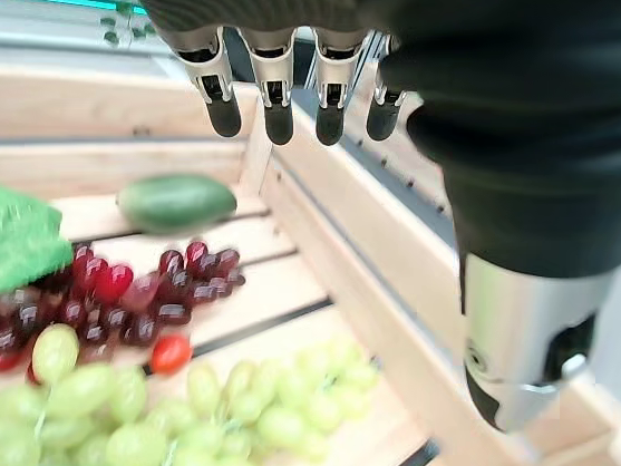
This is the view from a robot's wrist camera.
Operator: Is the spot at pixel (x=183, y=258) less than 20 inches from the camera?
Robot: Yes.
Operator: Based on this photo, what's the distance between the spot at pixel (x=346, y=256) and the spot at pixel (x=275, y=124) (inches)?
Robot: 7.0
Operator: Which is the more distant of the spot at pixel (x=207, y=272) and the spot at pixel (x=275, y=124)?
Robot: spot at pixel (x=207, y=272)
